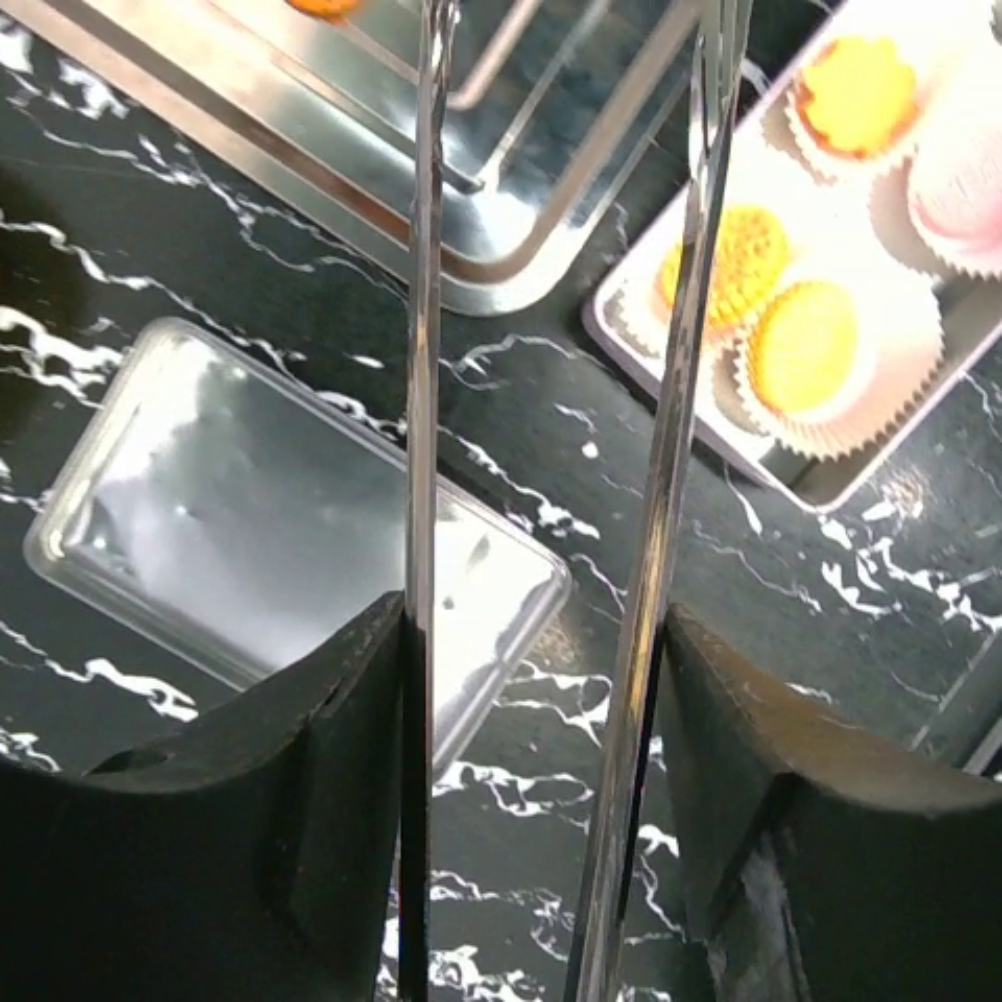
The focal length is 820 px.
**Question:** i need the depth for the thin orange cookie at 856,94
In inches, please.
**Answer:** 11.6in.

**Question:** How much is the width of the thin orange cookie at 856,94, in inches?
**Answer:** About 1.6in across.

